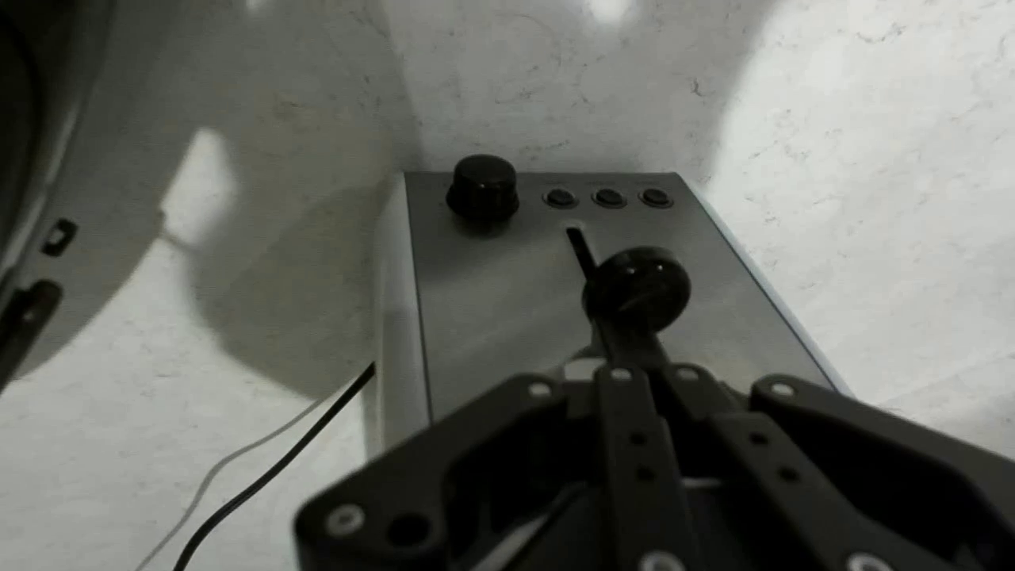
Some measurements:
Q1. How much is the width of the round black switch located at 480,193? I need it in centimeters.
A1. Roughly 2.6 cm

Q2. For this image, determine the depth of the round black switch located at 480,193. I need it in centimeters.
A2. Roughly 22.7 cm

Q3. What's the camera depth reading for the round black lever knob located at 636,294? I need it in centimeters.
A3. Roughly 16.0 cm

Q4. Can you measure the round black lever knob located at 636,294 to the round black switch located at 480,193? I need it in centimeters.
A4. Roughly 9.0 cm

